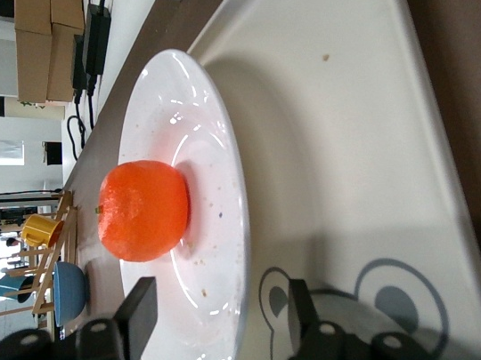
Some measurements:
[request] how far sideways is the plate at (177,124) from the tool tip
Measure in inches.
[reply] Left by 1.6 inches.
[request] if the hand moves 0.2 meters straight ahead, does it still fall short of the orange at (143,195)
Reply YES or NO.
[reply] NO.
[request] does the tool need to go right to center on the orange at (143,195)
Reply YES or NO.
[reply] NO.
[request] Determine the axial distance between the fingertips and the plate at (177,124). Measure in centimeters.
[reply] Roughly 10.8 centimeters.
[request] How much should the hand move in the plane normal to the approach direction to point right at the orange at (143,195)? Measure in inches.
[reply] Left by 2.3 inches / up by 1.4 inches.
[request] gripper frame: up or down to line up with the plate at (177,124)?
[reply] Up.
